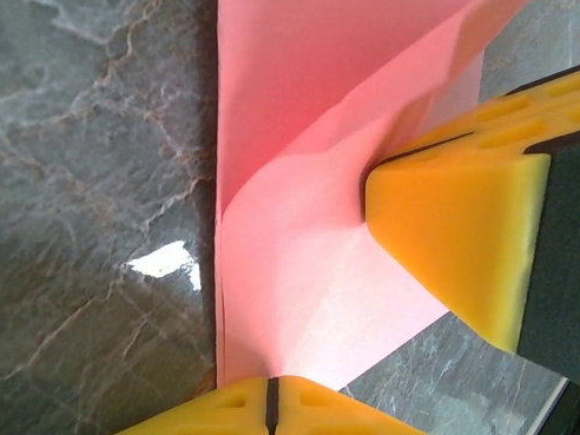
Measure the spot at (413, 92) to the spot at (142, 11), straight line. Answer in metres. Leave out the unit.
0.066
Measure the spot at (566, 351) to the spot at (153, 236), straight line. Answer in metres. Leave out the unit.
0.068
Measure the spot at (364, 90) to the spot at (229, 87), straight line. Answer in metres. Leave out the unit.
0.033
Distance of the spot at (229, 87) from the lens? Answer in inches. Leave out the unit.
2.8
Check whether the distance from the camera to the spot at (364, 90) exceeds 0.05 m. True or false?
true
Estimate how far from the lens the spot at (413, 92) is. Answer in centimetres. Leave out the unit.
10.6
